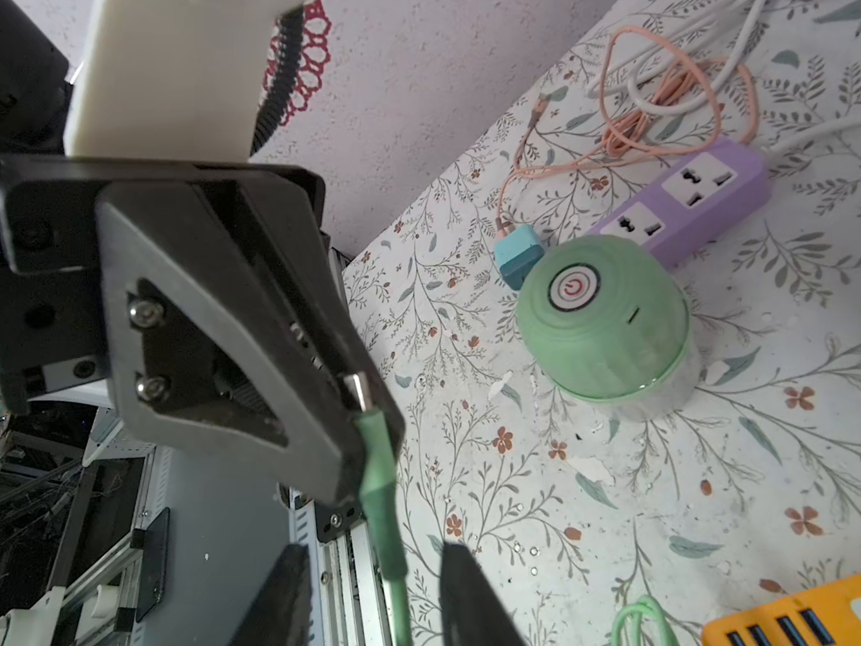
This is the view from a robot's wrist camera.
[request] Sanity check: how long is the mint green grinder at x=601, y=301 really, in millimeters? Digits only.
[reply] 122
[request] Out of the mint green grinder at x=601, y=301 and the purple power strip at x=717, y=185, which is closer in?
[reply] mint green grinder
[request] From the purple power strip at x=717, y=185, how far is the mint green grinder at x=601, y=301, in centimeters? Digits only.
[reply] 15.4
